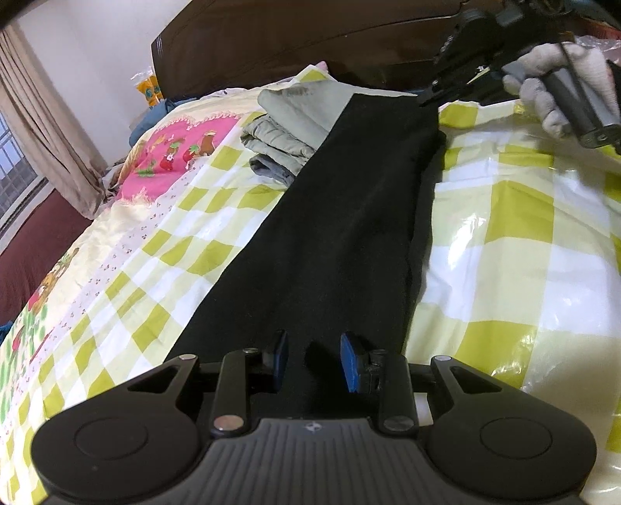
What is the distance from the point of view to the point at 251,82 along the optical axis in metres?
0.809

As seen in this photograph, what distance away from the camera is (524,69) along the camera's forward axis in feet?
0.480

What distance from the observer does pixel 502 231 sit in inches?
6.08

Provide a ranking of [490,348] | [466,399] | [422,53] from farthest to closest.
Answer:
[422,53], [490,348], [466,399]

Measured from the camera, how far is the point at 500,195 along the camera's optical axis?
0.170 metres

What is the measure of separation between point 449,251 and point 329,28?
716 mm

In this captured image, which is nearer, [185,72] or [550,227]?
[550,227]

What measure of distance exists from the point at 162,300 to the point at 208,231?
122 millimetres

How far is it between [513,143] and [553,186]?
0.089 meters

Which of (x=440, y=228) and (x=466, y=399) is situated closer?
(x=466, y=399)

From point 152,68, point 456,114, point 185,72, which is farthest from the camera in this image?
point 152,68

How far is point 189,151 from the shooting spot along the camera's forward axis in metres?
0.601

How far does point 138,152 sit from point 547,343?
1.236 meters

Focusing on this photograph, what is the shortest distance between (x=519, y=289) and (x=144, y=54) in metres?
1.980

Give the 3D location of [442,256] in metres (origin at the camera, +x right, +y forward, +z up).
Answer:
(0.090, 0.191, 0.011)

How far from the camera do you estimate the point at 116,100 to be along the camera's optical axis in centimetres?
150.2

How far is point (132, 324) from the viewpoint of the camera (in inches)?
11.99

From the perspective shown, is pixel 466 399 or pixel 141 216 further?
pixel 141 216

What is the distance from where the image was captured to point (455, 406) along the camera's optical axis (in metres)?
0.063

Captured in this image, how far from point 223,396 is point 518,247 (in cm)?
16.8

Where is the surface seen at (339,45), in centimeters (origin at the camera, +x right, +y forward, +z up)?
(6.4, 58.2, 58.8)

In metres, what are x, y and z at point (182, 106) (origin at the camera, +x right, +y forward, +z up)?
(-0.446, 0.785, 0.555)

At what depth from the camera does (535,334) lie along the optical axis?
0.363ft
